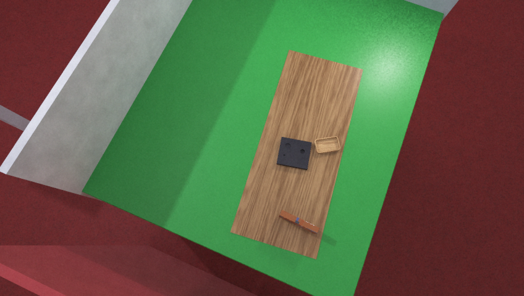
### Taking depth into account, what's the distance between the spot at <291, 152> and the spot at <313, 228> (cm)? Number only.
22.8

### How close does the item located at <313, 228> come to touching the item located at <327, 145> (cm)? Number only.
20.0

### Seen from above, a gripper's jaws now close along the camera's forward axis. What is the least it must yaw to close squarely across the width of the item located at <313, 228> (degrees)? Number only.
26

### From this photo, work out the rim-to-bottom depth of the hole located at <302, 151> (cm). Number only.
0.8

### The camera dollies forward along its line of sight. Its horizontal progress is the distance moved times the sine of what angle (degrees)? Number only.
16

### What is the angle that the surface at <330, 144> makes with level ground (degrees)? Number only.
0

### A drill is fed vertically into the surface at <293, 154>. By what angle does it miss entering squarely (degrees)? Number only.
0

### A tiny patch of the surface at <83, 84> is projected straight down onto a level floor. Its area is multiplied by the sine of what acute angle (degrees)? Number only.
0

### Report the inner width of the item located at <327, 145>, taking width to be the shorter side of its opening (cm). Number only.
3.8

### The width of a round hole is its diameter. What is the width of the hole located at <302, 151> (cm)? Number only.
1.3

